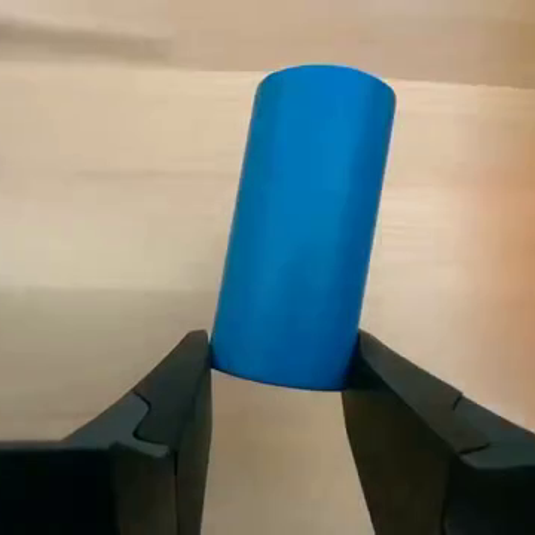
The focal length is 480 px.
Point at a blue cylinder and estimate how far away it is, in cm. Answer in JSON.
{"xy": [323, 113], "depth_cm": 9.4}
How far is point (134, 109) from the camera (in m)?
0.197
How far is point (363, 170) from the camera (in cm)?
9.6
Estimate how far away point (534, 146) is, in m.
0.214
